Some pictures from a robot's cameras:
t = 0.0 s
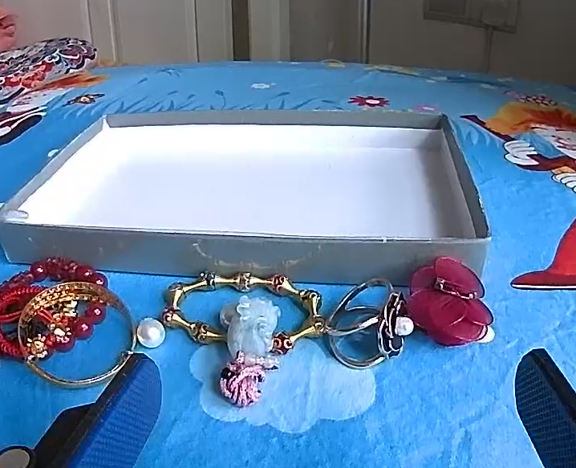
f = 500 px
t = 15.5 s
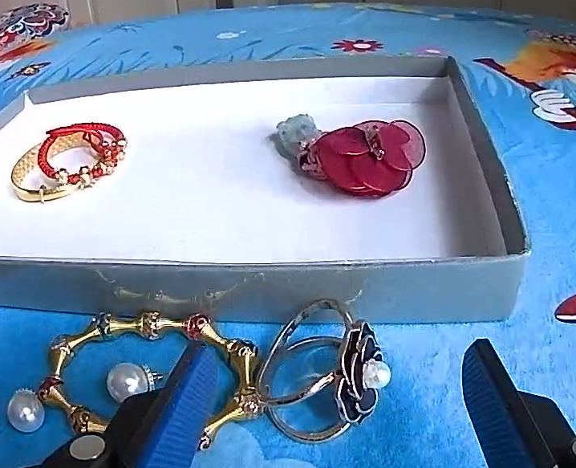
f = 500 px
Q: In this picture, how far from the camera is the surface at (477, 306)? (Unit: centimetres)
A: Around 15.8 cm
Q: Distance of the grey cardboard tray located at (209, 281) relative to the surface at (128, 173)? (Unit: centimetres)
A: Around 12.7 cm
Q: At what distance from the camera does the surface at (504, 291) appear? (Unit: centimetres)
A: Around 15.1 cm
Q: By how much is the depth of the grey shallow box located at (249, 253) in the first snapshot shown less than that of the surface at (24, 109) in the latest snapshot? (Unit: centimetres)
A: 5.7 cm
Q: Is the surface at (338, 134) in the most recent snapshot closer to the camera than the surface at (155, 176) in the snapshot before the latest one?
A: Yes
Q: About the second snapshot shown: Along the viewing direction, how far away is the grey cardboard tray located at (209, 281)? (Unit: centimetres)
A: Around 16.1 cm
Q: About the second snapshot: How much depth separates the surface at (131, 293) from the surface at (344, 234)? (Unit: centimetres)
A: Around 3.5 cm
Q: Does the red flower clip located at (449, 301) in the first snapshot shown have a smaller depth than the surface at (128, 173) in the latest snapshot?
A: Yes
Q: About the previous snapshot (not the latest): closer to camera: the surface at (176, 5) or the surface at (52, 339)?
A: The surface at (52, 339)
